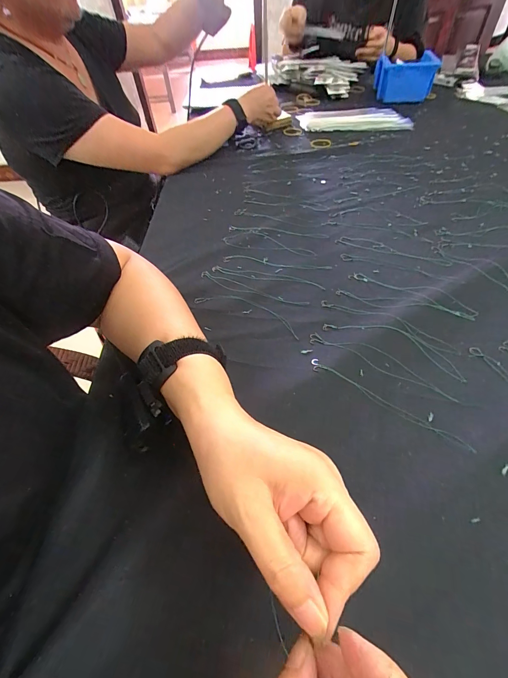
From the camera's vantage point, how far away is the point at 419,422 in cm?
27.4

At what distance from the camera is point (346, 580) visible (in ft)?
0.487

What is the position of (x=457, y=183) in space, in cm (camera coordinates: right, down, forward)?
(34.7, -26.5, 52.6)

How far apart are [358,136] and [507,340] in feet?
1.926

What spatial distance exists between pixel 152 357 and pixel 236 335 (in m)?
0.124

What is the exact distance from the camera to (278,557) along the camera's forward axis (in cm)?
15.0

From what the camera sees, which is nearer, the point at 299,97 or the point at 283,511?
the point at 283,511

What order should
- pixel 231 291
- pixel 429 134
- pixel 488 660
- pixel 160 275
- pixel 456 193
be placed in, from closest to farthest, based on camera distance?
pixel 488 660, pixel 160 275, pixel 231 291, pixel 456 193, pixel 429 134

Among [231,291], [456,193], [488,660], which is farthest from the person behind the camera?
[456,193]

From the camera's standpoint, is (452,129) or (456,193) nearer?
(456,193)

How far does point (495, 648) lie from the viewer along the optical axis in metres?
0.187

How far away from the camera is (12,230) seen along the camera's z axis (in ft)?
0.708

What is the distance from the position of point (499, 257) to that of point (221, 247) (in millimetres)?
368

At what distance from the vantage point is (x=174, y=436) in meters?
0.267

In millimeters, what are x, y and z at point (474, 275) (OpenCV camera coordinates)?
(271, -78, 380)

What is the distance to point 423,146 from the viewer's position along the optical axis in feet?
2.054

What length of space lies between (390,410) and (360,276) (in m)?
0.190

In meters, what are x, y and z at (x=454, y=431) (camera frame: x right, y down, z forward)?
(0.172, 0.080, 0.266)

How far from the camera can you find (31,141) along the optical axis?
56.2 cm

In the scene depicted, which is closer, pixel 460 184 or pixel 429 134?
pixel 460 184

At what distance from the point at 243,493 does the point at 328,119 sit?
79.2 cm

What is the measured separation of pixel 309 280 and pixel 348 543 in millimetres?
304

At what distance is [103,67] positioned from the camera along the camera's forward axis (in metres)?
0.709
